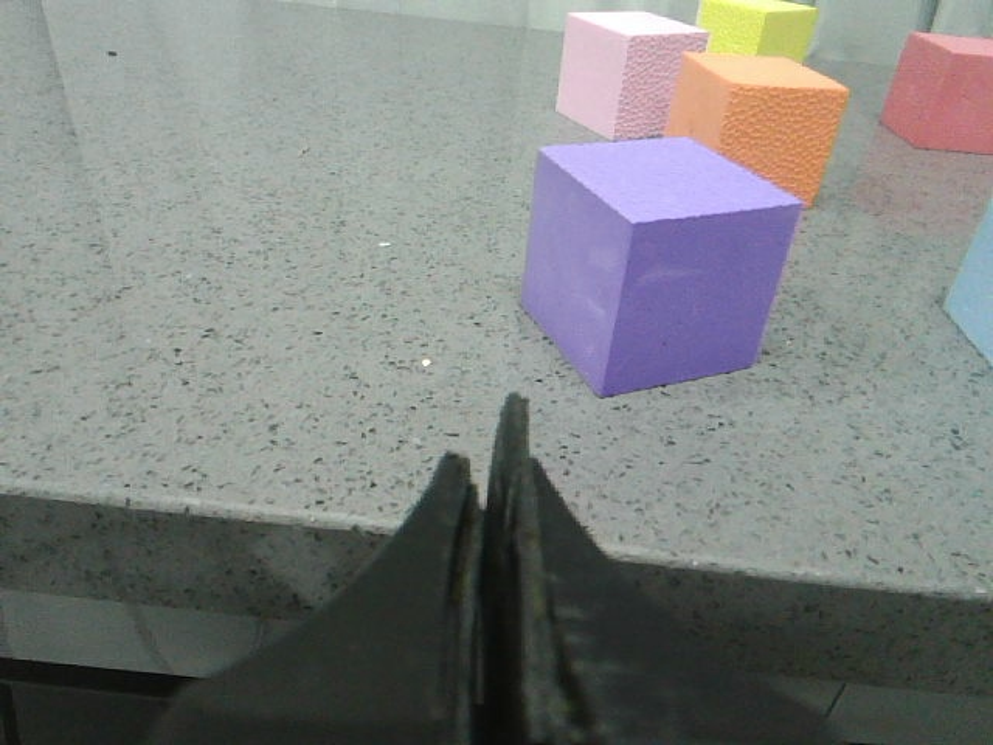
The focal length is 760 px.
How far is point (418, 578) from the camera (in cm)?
8.0
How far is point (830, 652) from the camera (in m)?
0.192
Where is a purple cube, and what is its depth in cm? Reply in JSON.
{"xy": [652, 256], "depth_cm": 21.3}
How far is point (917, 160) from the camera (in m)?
0.471
